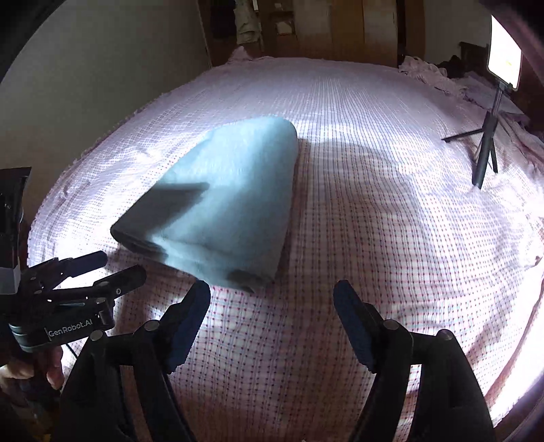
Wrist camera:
The range from the camera to the point at (x=287, y=254) is 17.0 centimeters.
Of the point at (x=188, y=249) and the point at (x=235, y=137), the lower depth value goes to the point at (x=188, y=249).
For the point at (x=383, y=231) versus the point at (x=313, y=332), closer to the camera is the point at (x=313, y=332).
The segment joining the point at (x=313, y=332) and the point at (x=287, y=254) has a length of 6.6 centimeters.
Looking through the camera, the point at (x=247, y=367) is about 12.8 centimeters away.
From where the picture was taken, the point at (x=354, y=215) is about 18.7 centimeters away.
